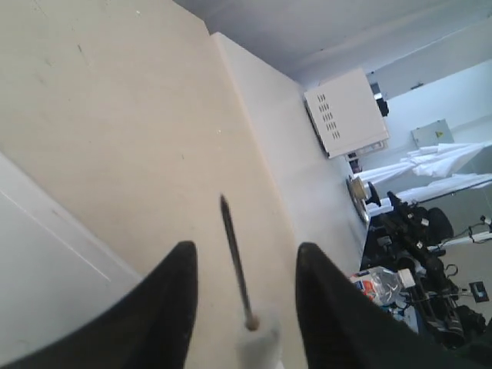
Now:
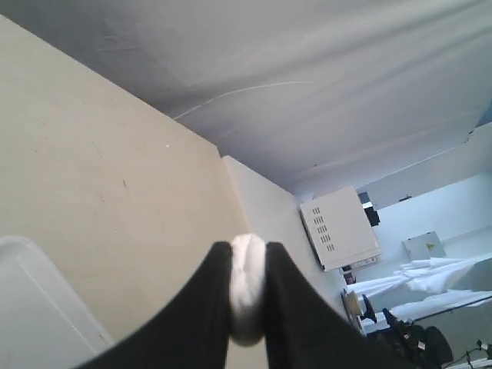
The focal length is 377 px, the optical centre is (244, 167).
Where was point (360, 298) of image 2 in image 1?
[366, 185]
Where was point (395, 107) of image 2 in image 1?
out of view
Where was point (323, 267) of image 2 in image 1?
[328, 154]
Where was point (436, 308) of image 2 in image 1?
[440, 191]
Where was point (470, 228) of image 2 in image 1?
[482, 113]
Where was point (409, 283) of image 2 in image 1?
[415, 169]
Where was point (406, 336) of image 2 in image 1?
[409, 215]
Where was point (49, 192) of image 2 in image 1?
out of view
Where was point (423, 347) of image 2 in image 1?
[426, 223]
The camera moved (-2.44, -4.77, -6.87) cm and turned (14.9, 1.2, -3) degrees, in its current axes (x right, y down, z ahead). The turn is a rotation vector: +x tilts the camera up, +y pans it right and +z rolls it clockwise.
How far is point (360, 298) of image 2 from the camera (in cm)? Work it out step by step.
Match in image 1: (366, 185)
Lens distortion: small
Corrected for the turn = (366, 185) rotated by (-14.9, -1.2, 3) degrees = (359, 293)
Shift in y = 293 − 298 = -5 px, too small to triangulate
Depth ≈ 333.5 cm
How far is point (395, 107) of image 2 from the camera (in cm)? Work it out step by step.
Match in image 1: out of view, so can't triangulate
Depth ≈ 137.7 cm
